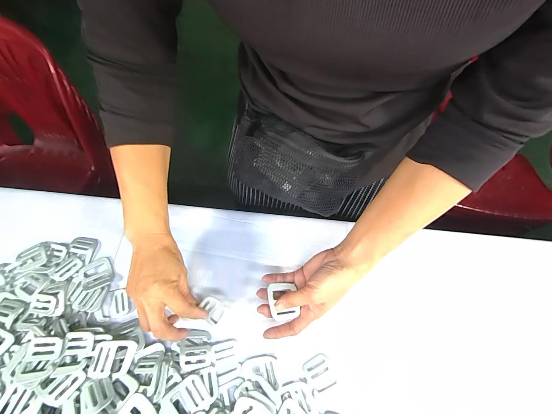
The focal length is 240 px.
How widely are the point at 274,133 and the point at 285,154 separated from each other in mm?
33

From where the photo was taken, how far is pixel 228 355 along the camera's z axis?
0.325 meters

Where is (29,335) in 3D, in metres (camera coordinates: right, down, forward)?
(-0.313, 0.163, 0.307)

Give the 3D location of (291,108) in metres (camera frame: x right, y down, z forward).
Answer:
(0.018, -0.113, 0.275)

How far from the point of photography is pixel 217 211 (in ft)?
1.360

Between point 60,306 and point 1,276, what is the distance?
0.113m

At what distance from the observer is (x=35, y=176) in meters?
0.791

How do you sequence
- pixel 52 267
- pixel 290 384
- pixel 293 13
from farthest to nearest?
pixel 52 267, pixel 290 384, pixel 293 13

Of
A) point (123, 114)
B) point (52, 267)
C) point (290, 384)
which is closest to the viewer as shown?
point (123, 114)

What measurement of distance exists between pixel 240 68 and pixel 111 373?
426 mm

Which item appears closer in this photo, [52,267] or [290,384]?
[290,384]

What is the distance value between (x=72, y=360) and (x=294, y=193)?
0.341 metres

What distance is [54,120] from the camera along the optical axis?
75.4 centimetres

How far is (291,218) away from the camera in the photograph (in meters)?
0.422

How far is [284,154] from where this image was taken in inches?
11.63

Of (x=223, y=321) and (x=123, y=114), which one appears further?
(x=223, y=321)

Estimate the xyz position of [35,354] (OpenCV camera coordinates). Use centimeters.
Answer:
(-28.7, 17.6, 28.8)

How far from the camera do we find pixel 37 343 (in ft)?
0.962

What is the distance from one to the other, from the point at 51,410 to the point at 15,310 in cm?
13.8

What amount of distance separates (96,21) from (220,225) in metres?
0.281

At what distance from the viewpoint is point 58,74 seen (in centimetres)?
58.4

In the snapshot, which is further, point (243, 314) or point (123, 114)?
point (243, 314)

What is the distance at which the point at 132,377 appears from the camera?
0.293m
